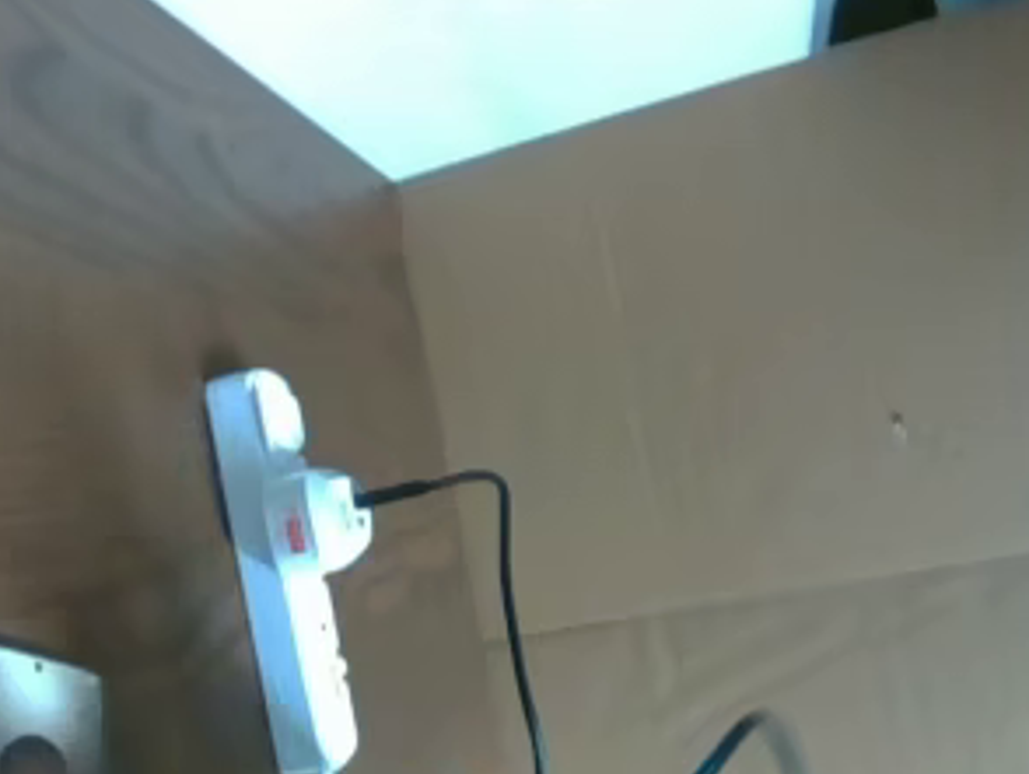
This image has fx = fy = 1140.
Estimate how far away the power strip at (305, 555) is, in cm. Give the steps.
Physical size ≈ 20.1 cm
Opposite edges: (269, 374), (347, 758)
Size in the image = √((347 - 269)² + (758 - 374)²) = 392 px
Depth = focal length × physical size / size in the image = 1140 × 20.1 / 392 = 58.5 cm
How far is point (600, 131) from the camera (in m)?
0.928
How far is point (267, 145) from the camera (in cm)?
71.5
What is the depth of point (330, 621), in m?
0.606
